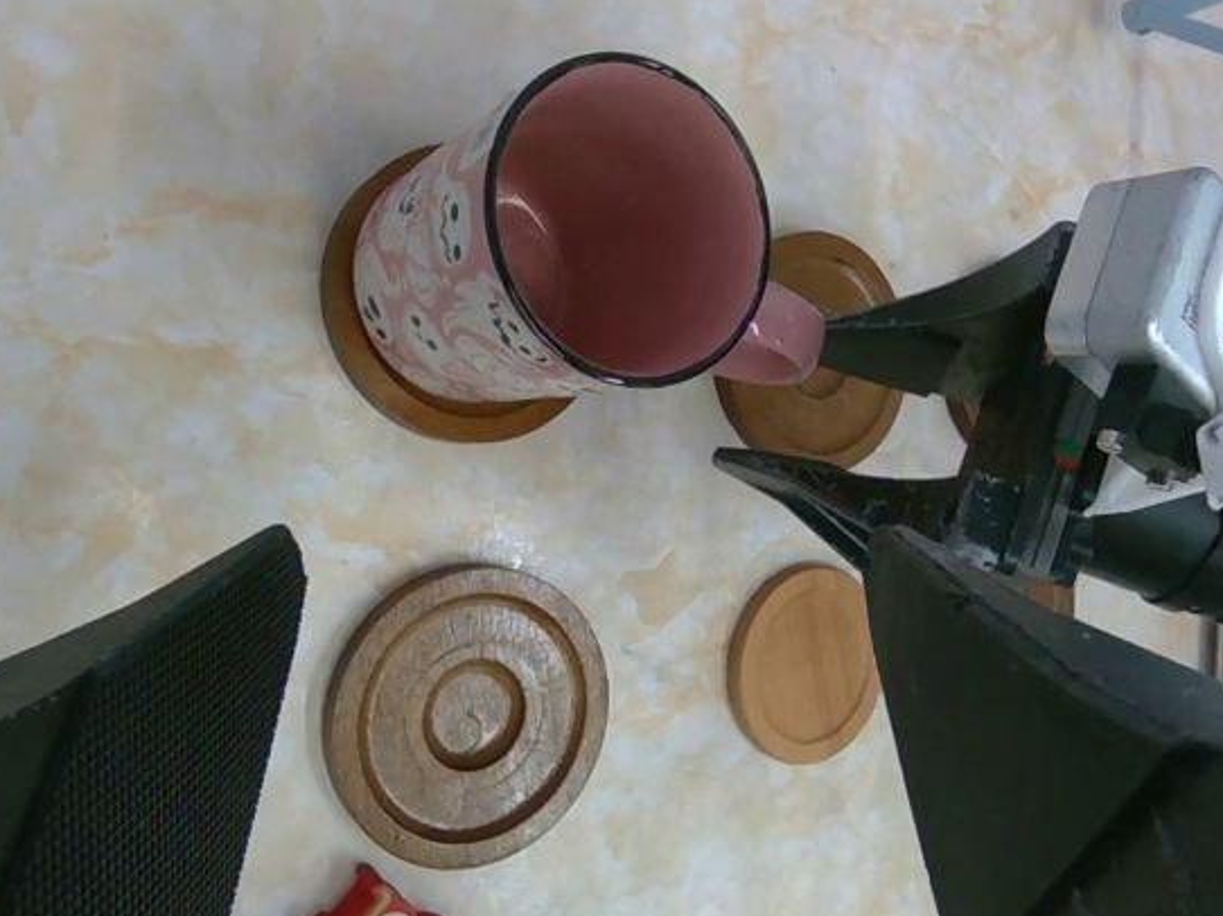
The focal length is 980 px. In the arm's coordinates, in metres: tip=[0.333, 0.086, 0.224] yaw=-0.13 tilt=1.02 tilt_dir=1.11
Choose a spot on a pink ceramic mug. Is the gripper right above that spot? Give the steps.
Pink ceramic mug: pixel (562, 247)
Going straight down, the gripper lands at: (290, 519)
Error right in the picture: about 0.090 m
Error up in the picture: about 0.099 m
Picture right, in the arm's axes = (cos(yaw), sin(yaw)) = (cos(-0.13), sin(-0.13)) = (0.992, -0.130)
Picture up, in the arm's axes = (-sin(yaw), cos(yaw)) = (0.130, 0.992)
Move = error right * picture right + error up * picture up = 0.090 * (0.992, -0.130) + 0.099 * (0.130, 0.992) = (0.102, 0.087) m
New position = tip + move = (0.333, 0.086) + (0.102, 0.087) = (0.435, 0.173) m
Distance to move = sqrt(0.102^2 + 0.087^2) = 0.134 m
Lined up (within 0.02 m)? 0.134 >= 0.02, so no
